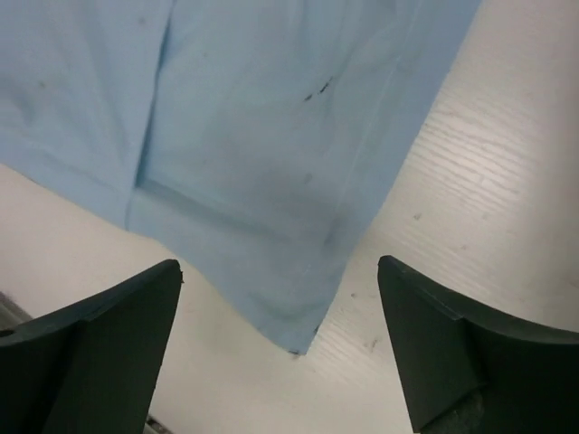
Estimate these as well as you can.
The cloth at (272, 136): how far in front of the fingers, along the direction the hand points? 11.2 cm.
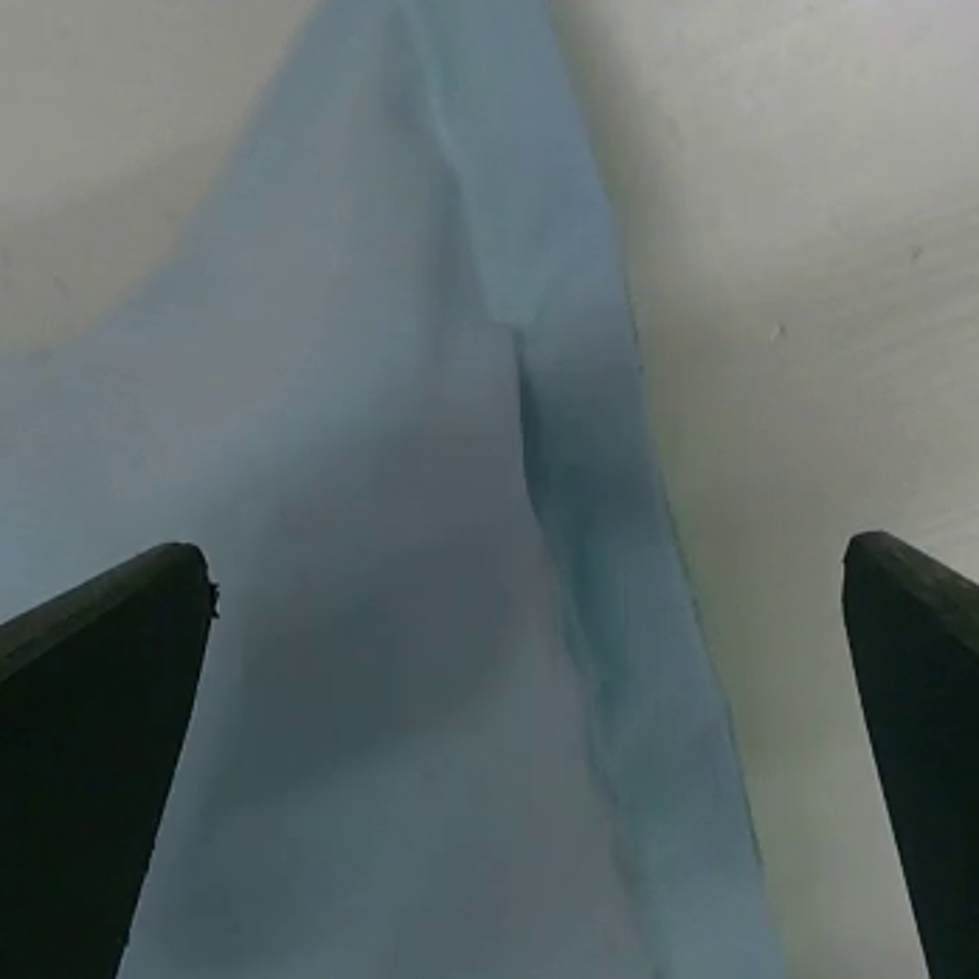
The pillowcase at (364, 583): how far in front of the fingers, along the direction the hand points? 8.0 cm.
